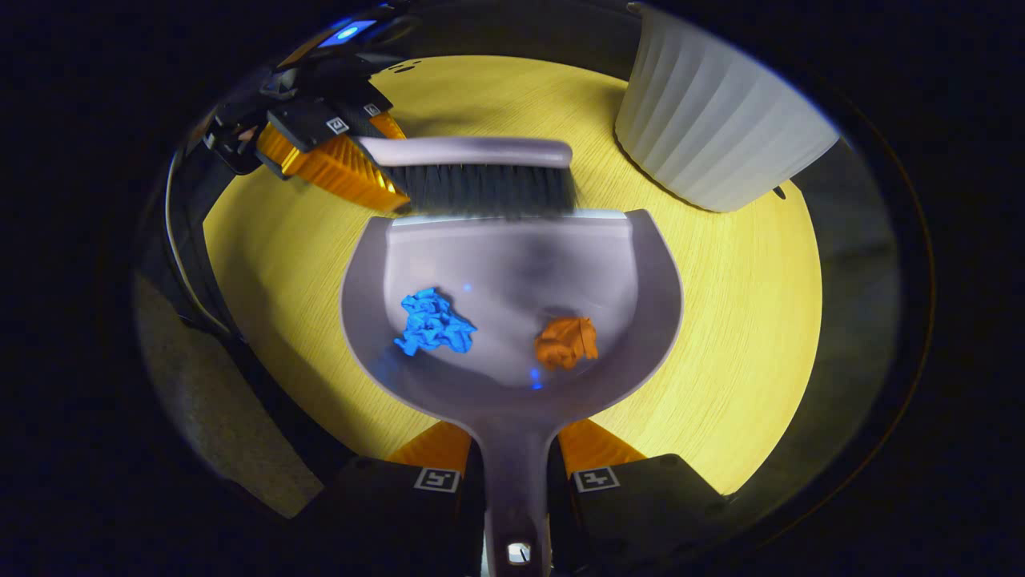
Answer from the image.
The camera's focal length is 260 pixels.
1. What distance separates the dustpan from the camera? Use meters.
0.169 metres
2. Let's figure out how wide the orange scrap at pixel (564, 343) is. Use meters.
0.037 metres
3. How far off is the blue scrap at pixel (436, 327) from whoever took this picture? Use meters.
0.159 metres
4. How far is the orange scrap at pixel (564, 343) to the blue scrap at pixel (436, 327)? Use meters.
0.082 metres
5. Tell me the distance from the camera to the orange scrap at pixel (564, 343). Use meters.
0.152 metres
